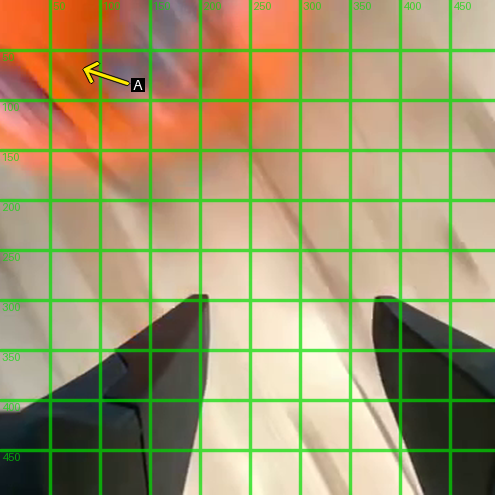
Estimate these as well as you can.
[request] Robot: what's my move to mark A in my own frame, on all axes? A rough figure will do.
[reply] Left: 4 inches, up: 2 inches and forward: 7 inches
